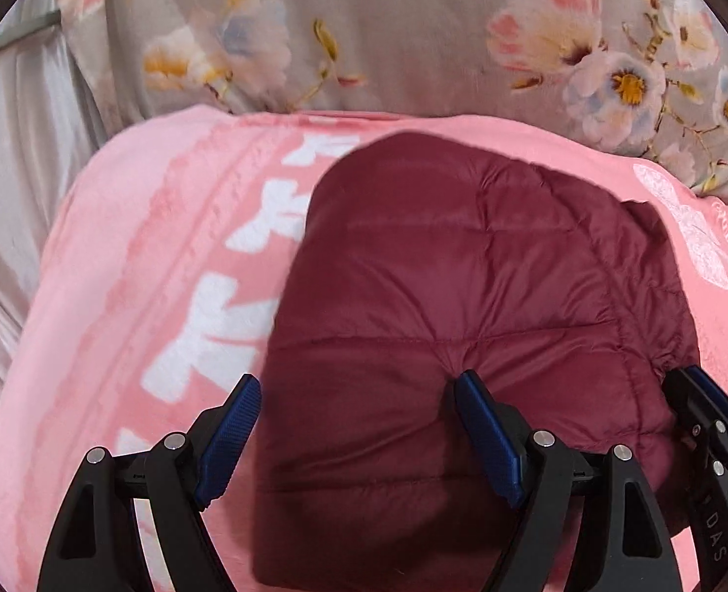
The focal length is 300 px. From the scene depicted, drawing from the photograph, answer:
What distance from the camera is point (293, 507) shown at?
0.091 meters

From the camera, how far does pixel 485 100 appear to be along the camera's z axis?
367 millimetres

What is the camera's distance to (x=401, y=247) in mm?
145

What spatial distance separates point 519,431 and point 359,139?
1.357ft

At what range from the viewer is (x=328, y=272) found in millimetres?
146

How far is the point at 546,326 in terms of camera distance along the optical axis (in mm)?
115

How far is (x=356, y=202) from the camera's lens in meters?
0.170

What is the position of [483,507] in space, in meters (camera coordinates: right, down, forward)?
(0.041, 0.071, 0.079)

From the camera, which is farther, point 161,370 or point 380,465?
point 161,370

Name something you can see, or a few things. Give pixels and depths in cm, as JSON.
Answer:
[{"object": "folded maroon quilted puffer jacket", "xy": [456, 314], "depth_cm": 12.4}, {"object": "pink fleece blanket", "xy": [112, 284], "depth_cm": 25.0}]

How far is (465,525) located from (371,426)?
5.0 centimetres

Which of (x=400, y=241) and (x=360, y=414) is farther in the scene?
(x=400, y=241)

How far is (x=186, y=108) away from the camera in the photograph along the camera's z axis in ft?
1.318

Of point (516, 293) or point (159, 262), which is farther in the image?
point (159, 262)

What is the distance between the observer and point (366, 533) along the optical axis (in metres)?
0.080

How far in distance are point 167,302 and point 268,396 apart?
0.182 metres

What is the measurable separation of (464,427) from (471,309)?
0.050 metres

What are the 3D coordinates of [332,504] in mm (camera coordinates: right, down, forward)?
(-11, 73, 88)
